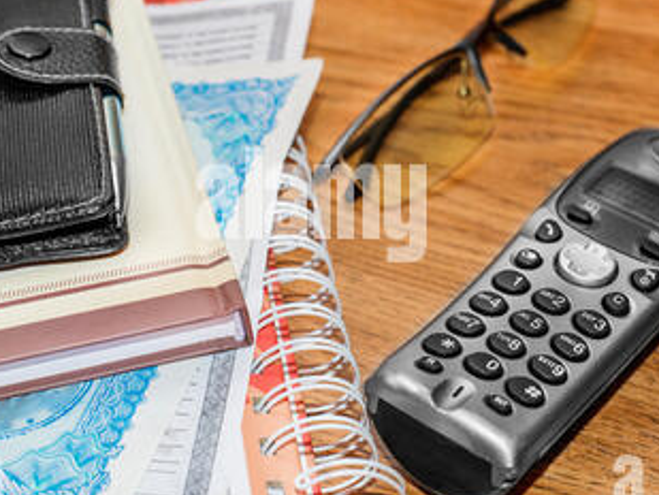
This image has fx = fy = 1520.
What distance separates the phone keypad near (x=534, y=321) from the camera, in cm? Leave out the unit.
41.7
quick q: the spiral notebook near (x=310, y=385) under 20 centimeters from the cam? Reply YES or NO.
NO
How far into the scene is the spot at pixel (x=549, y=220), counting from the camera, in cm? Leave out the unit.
44.3
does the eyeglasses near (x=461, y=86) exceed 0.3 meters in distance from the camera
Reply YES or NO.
YES
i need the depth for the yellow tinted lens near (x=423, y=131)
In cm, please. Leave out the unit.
50.7
